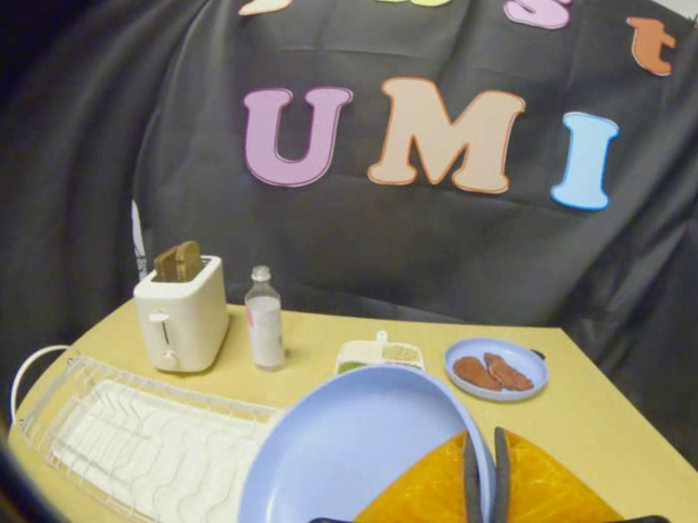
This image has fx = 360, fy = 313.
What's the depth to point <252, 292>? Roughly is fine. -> 60 cm.
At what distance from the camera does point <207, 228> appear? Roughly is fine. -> 100 cm.
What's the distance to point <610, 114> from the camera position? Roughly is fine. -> 72 cm.
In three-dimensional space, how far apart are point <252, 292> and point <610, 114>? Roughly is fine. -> 101 cm.
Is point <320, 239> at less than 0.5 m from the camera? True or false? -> False.
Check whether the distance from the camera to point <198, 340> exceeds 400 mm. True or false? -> True.
